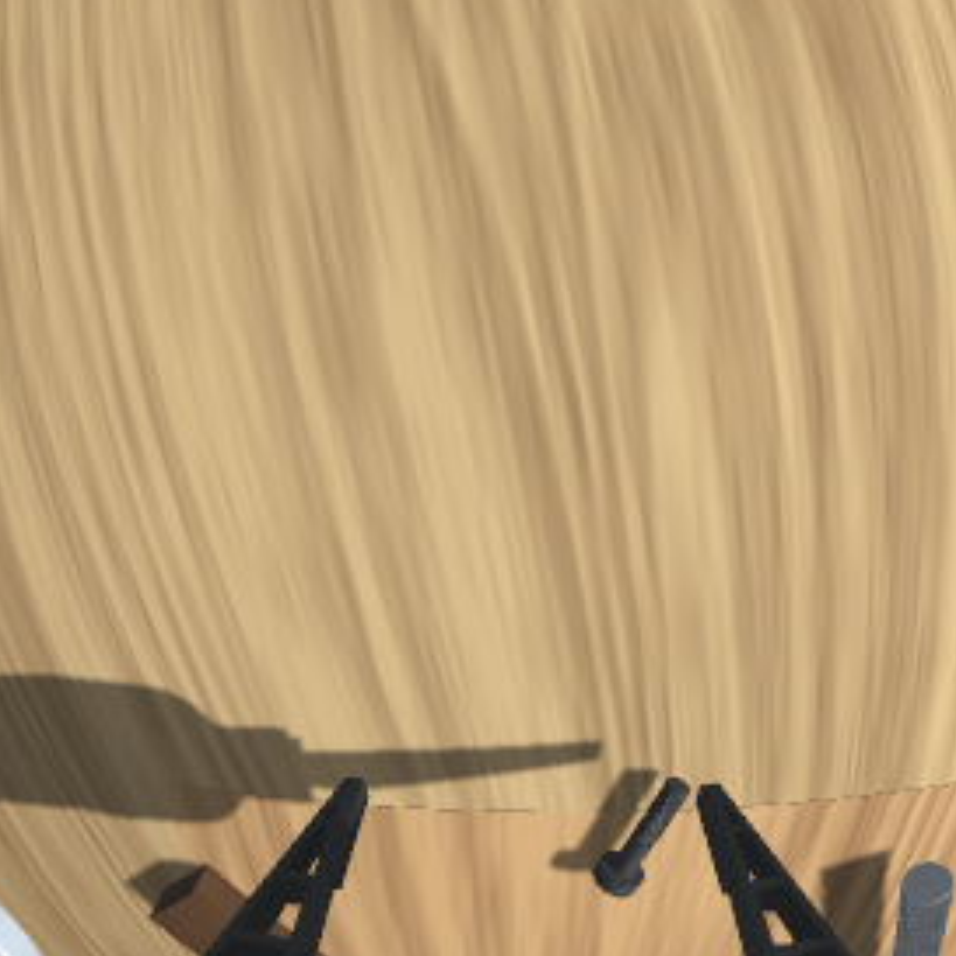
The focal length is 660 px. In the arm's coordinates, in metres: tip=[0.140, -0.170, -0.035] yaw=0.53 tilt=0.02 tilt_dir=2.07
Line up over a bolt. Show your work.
Bolt: pixel (625, 870)
Going straight down, the gripper lands at: (533, 740)
Error right in the picture ≈ 0.029 m
Error up in the picture ≈ -0.040 m
Picture right, in the arm's axes = (cos(yaw), sin(yaw)) = (cos(0.53), sin(0.53)) = (0.863, 0.506)
Picture up, in the arm's axes = (-sin(yaw), cos(yaw)) = (-0.506, 0.863)
Move = error right · picture right + error up · picture up = 0.029 · (0.863, 0.506) + (-0.040) · (-0.506, 0.863) = (0.045, -0.020) m
Goal = tip + move = (0.140, -0.170) + (0.045, -0.020) = (0.185, -0.190) m
Distance to move = √(0.045² + (-0.020)²) = 0.049 m
Already lined up (within 0.02 m)? 0.049 ≥ 0.02, so no
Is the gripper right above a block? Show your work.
Block: pixel (211, 912)
Going straight down, the gripper lands at: (533, 740)
Error right in the picture ≈ -0.110 m
Error up in the picture ≈ -0.071 m
Picture right, in the arm's axes = (cos(yaw), sin(yaw)) = (cos(0.53), sin(0.53)) = (0.863, 0.506)
Picture up, in the arm's axes = (-sin(yaw), cos(yaw)) = (-0.506, 0.863)
Move = error right · picture right + error up · picture up = -0.110 · (0.863, 0.506) + (-0.071) · (-0.506, 0.863) = (-0.059, -0.117) m
Goal = tip + move = (0.140, -0.170) + (-0.059, -0.117) = (0.081, -0.287) m
Distance to move = √((-0.059)² + (-0.117)²) = 0.131 m
Lined up (within 0.02 m)? 0.131 ≥ 0.02, so no
